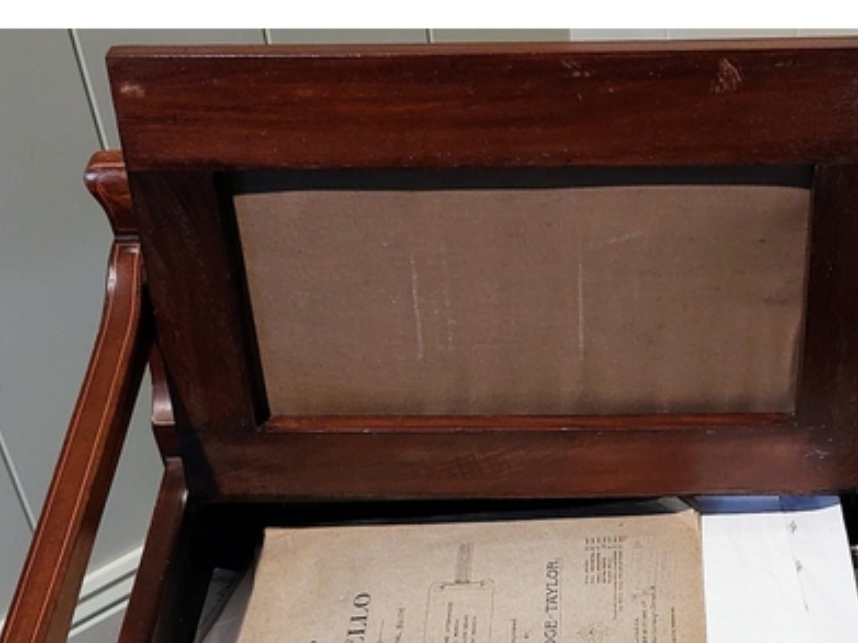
The overall length of the beige fabric lining works out to 0.3 meters.
Judging by eye, the beige fabric lining is 1.3 meters from the camera.
